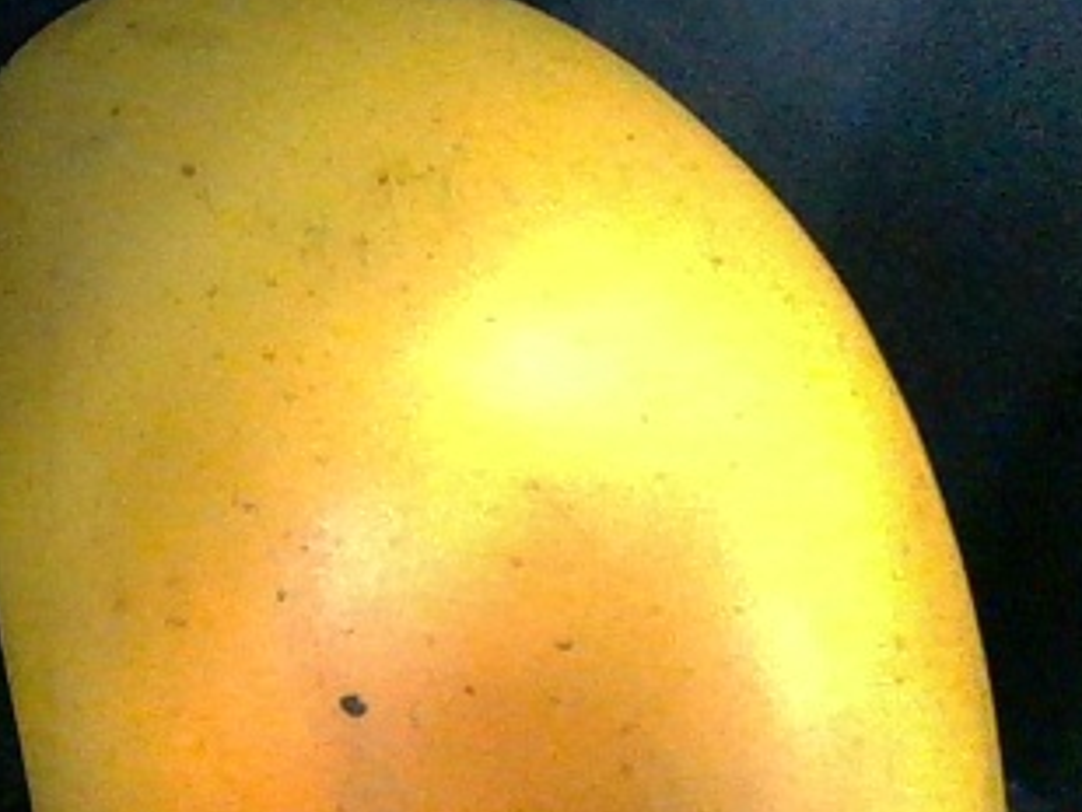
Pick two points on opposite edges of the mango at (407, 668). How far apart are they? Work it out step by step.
True span ≈ 5.5 cm
Opposite edges: (17, 720), (968, 595)
Span in pixels = sqrt((968 - 17)^2 + (720 - 595)^2) = 959 px
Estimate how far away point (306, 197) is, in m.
0.072
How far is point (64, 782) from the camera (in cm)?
7.7
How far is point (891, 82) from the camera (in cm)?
11.1
